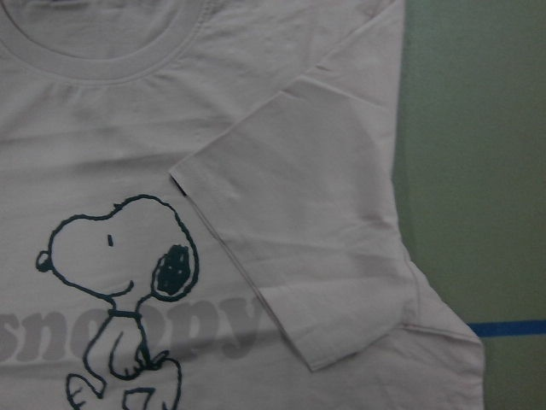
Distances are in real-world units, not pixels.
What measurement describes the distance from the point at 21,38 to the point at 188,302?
234 mm

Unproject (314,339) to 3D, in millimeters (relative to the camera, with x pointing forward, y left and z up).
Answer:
(266, -27, -92)

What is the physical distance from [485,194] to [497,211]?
0.014m

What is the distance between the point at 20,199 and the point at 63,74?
0.097 meters

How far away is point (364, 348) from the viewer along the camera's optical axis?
0.267 m

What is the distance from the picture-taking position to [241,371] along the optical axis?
0.272 metres

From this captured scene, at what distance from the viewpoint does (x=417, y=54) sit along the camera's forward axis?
27.4 centimetres

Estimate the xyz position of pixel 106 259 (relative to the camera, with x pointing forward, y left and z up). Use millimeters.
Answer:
(283, 120, -40)

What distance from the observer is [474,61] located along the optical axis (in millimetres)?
271

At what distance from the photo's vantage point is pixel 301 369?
0.269 metres

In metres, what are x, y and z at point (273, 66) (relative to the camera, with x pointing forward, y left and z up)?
(0.281, 0.000, 0.098)

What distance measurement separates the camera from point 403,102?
273 mm

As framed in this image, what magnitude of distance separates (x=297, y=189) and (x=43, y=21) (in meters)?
0.229

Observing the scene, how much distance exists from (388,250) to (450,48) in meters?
0.146

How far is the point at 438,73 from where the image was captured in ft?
0.894

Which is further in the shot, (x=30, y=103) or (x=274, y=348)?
(x=30, y=103)

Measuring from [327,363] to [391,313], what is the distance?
5.5 centimetres

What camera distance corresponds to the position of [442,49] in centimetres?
27.3

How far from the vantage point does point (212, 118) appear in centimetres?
28.2

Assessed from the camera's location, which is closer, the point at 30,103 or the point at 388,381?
the point at 388,381

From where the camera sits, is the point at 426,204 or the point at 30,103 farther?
the point at 30,103
